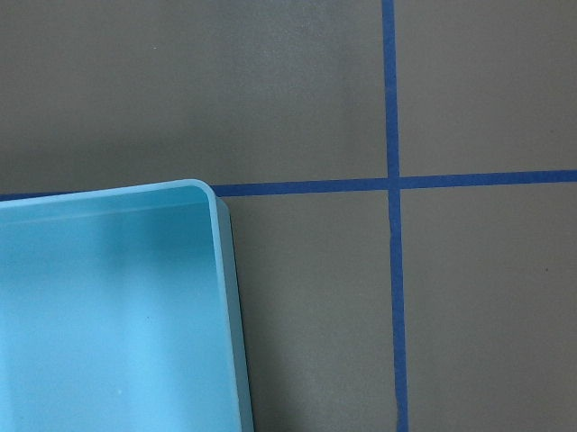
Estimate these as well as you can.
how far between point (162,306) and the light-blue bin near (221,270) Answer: 12.0 cm
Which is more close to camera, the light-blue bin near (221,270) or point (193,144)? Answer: the light-blue bin near (221,270)
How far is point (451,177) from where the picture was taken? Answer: 35.1 cm
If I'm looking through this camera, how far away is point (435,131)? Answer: 35.1 cm
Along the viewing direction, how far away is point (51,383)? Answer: 35.5 cm
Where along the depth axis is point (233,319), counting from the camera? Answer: 29.2 cm
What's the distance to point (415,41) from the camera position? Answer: 34.9 cm
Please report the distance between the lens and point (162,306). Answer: 35.4 cm
